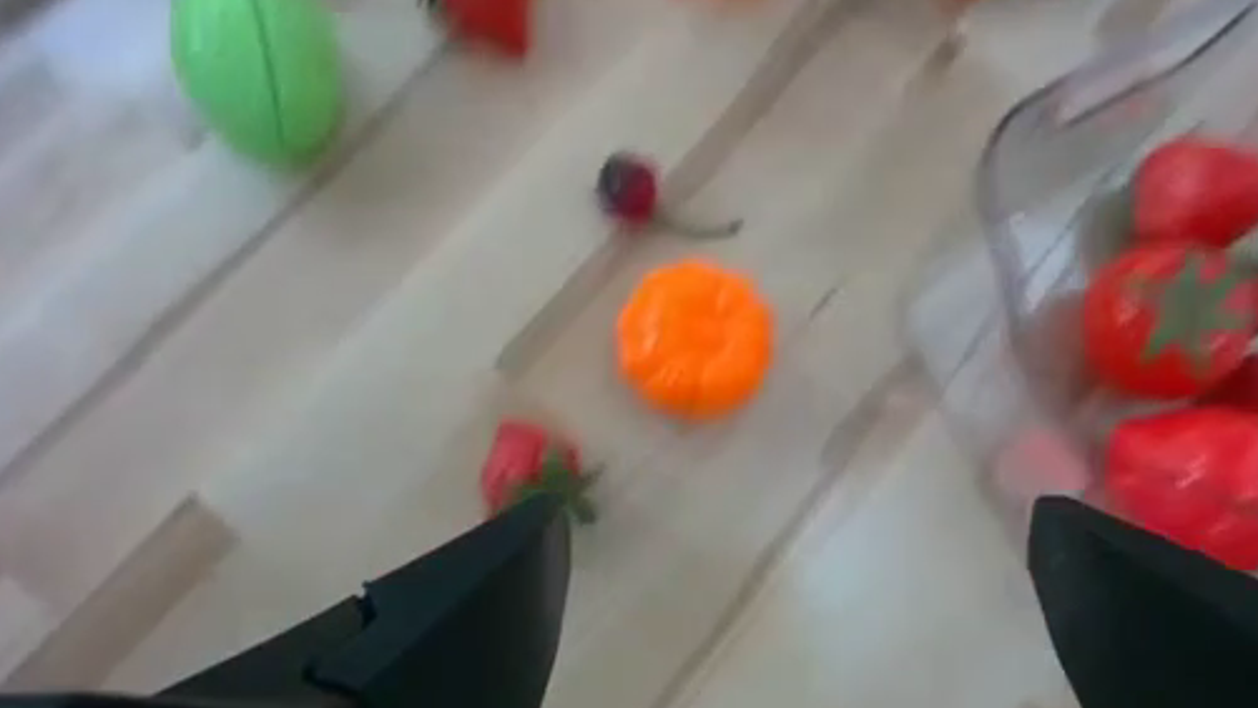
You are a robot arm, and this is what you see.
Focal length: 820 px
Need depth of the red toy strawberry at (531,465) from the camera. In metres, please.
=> 0.253 metres
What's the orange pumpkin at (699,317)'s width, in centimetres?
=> 4.9 centimetres
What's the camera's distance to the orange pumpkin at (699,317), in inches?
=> 10.3 inches
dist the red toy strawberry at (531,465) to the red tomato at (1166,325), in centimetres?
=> 21.1 centimetres
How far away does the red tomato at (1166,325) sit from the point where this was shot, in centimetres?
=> 26.6 centimetres
